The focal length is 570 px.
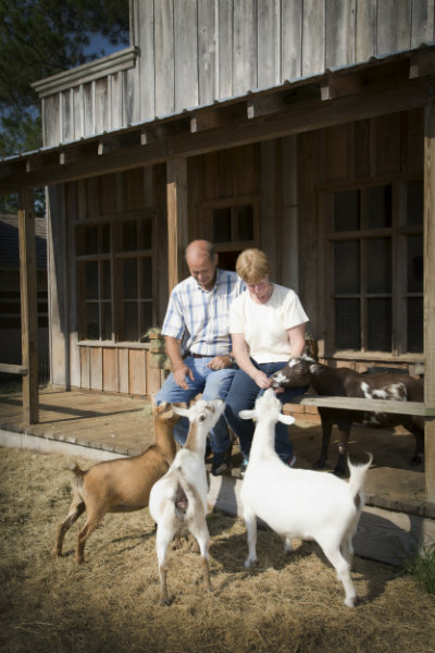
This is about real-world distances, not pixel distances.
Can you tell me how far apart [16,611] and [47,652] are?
1.60 feet

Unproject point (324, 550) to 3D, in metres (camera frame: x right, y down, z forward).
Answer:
(0.57, 1.19, 3.06)

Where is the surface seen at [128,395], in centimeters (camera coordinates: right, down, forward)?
(-126, 98, 814)

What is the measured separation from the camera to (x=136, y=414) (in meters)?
6.97

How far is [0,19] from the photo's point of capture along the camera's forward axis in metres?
15.9

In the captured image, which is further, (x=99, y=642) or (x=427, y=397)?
(x=427, y=397)

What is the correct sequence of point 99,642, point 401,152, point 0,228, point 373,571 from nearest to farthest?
1. point 99,642
2. point 373,571
3. point 401,152
4. point 0,228

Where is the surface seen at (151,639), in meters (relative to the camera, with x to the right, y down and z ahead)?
(-0.33, 1.59, 2.92)

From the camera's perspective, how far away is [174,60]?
7.62 metres

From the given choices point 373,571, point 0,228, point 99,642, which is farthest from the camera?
point 0,228

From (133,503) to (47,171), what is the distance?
4.01 meters

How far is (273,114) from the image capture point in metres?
4.41

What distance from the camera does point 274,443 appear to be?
3877 mm

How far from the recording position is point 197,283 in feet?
15.3

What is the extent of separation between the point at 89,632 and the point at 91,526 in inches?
32.4

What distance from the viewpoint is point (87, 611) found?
3.23 meters

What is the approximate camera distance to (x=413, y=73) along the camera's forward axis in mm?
3422

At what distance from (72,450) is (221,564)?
272cm

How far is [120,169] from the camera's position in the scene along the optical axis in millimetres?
5578

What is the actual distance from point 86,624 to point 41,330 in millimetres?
13067

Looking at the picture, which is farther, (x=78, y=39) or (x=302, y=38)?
(x=78, y=39)

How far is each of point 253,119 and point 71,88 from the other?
544cm

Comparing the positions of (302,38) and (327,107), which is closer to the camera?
(327,107)
